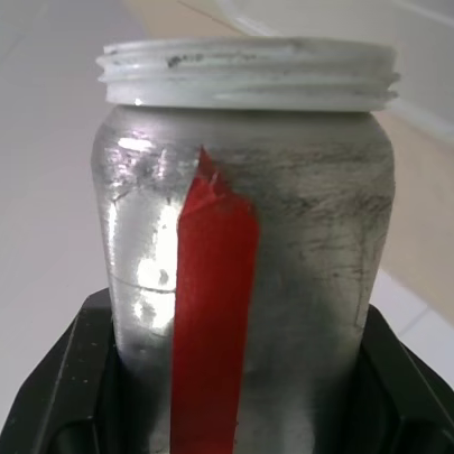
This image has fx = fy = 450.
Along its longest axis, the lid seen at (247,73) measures 39mm.
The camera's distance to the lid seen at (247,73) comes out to 54mm.
